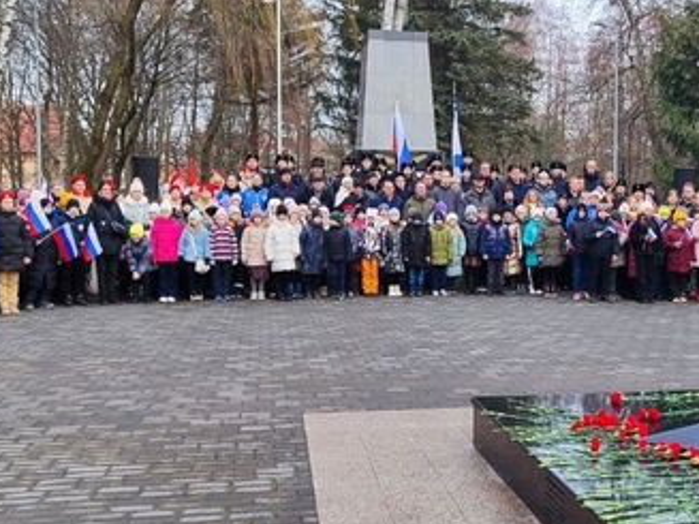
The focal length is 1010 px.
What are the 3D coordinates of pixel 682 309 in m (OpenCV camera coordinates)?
(5.17, 0.73, 15.20)

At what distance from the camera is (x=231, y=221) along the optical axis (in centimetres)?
1654

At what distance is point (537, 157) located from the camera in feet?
143

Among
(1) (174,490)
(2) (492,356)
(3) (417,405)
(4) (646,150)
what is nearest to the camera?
(1) (174,490)

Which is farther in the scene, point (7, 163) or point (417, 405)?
point (7, 163)

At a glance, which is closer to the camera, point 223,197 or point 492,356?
point 492,356

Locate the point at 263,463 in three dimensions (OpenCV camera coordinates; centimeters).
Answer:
(-51, 122, 617)

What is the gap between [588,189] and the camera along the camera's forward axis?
19113mm

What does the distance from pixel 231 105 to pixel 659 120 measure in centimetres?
1622

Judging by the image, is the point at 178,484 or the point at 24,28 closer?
the point at 178,484

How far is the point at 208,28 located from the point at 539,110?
25628 millimetres

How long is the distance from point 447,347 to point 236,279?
7.25m

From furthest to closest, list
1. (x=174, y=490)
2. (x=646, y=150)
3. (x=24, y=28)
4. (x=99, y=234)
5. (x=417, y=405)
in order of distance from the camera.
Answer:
(x=646, y=150) > (x=24, y=28) > (x=99, y=234) > (x=417, y=405) > (x=174, y=490)

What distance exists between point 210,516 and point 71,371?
16.3ft

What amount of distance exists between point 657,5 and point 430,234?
2415 cm

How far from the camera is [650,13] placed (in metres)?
36.5

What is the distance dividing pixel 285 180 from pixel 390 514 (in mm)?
13995

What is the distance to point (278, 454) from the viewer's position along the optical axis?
6363 mm

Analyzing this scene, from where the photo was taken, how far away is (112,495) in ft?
18.4

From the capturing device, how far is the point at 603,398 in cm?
621

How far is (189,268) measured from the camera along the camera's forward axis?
55.1 feet

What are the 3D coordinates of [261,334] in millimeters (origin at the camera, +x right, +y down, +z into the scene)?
(-1036, 873, 12261)

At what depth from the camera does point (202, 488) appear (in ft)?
18.5
